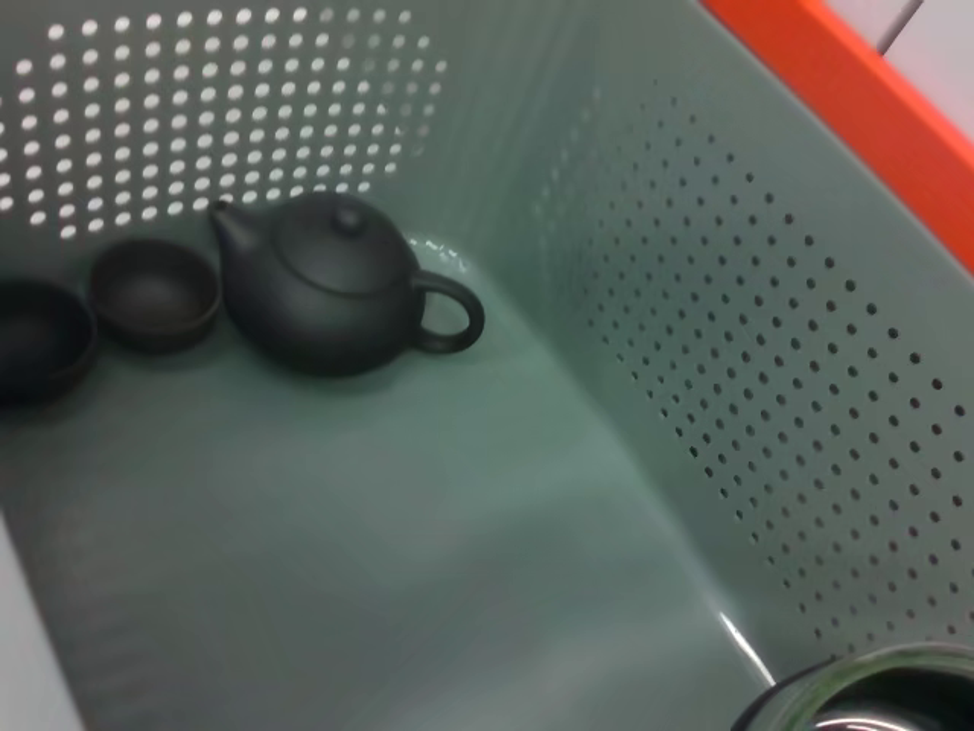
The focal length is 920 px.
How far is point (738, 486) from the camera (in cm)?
36.4
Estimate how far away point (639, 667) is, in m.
0.352
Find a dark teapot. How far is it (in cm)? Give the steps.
Location: (326, 285)
Opposite edges: (224, 293), (434, 274)
Size in the image = √((434 − 224)² + (293 − 274)²) = 211 px
Real size ≈ 8.3 cm
Distance from the camera = focal length × real size ÷ size in the image = 920 × 8.3 ÷ 211 = 36.2 cm
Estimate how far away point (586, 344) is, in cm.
41.3
